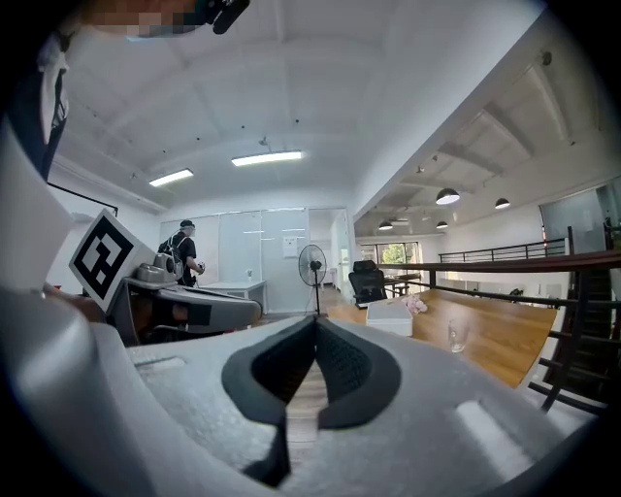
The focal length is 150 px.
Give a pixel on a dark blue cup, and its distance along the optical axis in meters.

no dark blue cup in view

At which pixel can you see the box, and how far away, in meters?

(390, 316), 0.6 m

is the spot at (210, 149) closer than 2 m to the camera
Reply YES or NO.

NO

